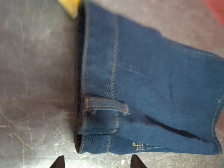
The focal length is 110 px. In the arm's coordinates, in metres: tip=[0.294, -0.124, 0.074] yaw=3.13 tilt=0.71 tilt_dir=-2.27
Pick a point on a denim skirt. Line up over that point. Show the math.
Denim skirt: at (155, 84)
Spot straight below the gripper: (79, 146)
Gap right in the image ≈ 0.153 m
Gap up in the image ≈ 0.079 m
Image right, in the arm's axes = (cos(yaw), sin(yaw)) = (cos(3.13), sin(3.13)) = (-1.000, 0.012)
Image up, in the arm's axes = (-sin(yaw), cos(yaw)) = (-0.012, -1.000)
Move = gap right × image right + gap up × image up = 0.153 × (-1.000, 0.012) + 0.079 × (-0.012, -1.000) = (-0.154, -0.077) m
New position = tip + move = (0.294, -0.124) + (-0.154, -0.077) = (0.140, -0.201) m
Length of the move = √((-0.154)² + (-0.077)²) = 0.172 m
Lined up before moving (within 0.02 m)? 0.172 ≥ 0.02, so no
